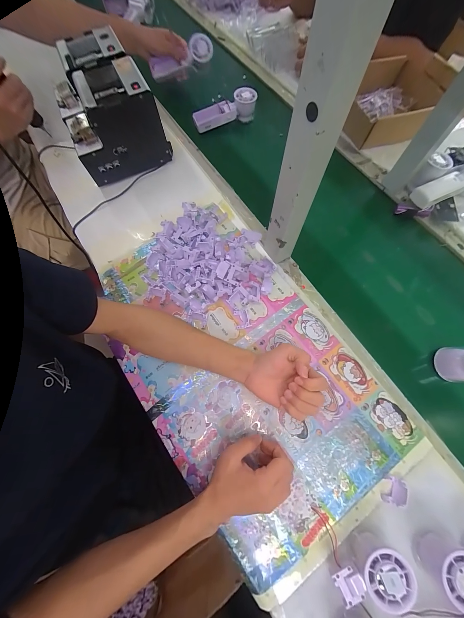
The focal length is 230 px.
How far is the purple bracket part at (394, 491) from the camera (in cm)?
33.8
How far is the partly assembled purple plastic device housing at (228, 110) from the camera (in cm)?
65.2
